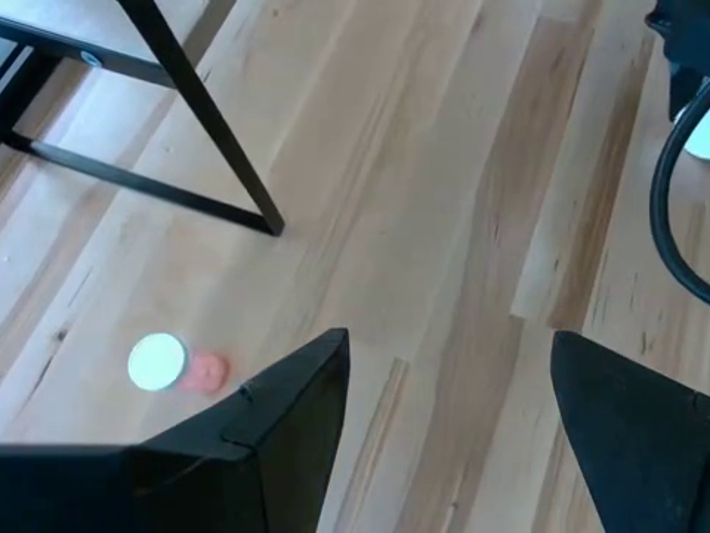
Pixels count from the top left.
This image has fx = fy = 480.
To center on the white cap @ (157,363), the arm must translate left.
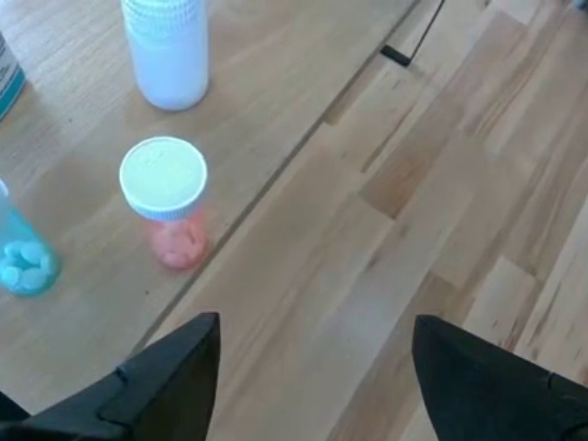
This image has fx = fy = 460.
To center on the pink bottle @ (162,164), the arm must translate left.
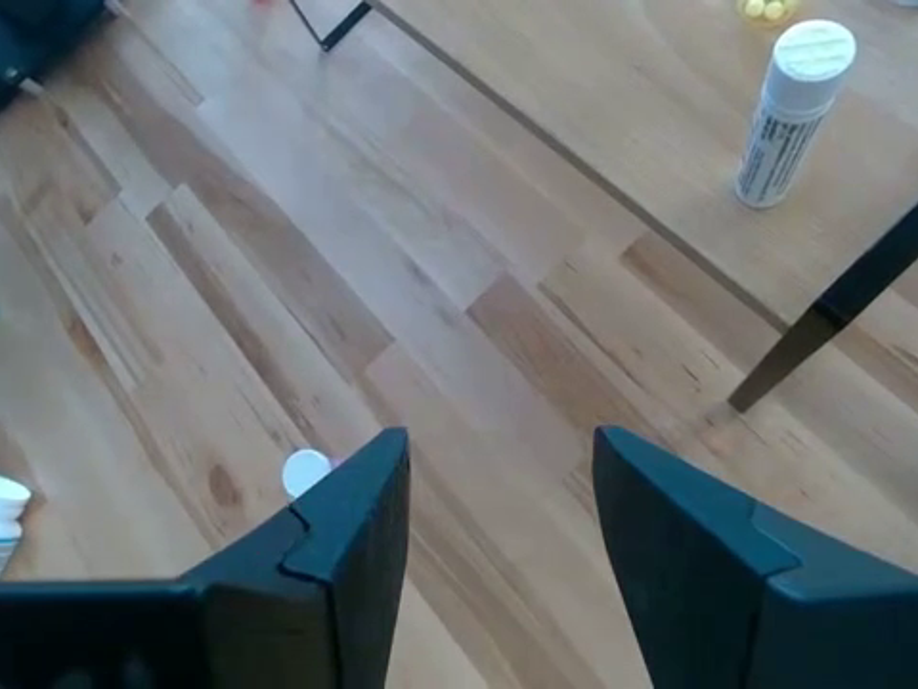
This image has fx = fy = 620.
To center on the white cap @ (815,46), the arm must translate right.
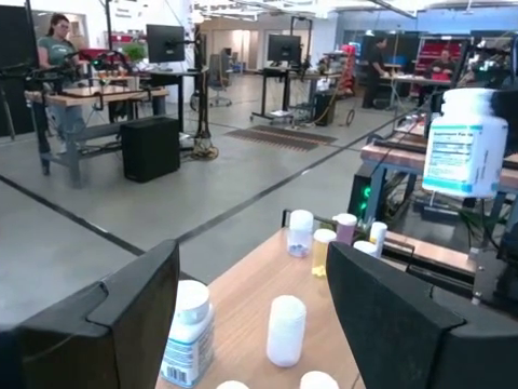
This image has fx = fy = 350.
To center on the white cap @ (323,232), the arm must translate right.
